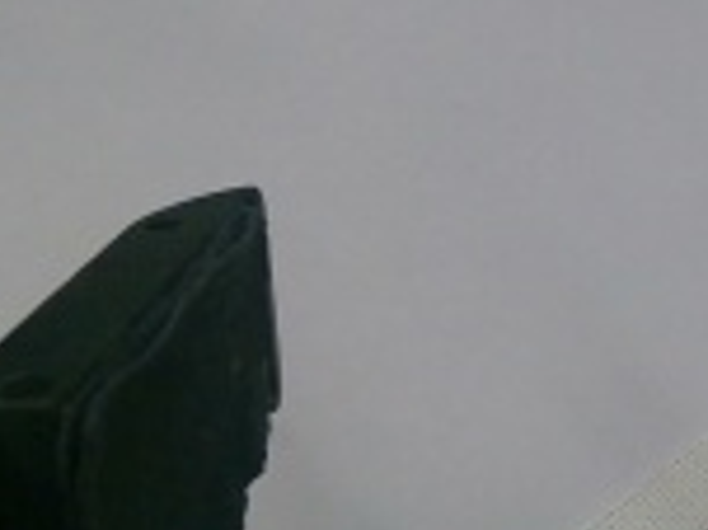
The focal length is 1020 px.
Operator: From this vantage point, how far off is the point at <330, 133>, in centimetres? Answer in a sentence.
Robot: The point at <330, 133> is at a depth of 24.5 cm.
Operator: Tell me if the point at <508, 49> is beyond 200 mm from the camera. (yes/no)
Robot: yes
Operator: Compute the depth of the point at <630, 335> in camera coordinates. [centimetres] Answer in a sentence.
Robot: In this image, the depth of the point at <630, 335> is roughly 21.1 cm.
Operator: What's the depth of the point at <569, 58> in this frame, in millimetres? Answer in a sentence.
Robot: From the lens, the point at <569, 58> is about 280 mm away.
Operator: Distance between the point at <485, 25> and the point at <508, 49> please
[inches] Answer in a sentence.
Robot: The Euclidean distance from the point at <485, 25> to the point at <508, 49> measures 0.5 in.
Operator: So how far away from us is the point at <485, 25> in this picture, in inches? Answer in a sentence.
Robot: The range from the camera to the point at <485, 25> is 11.2 in.
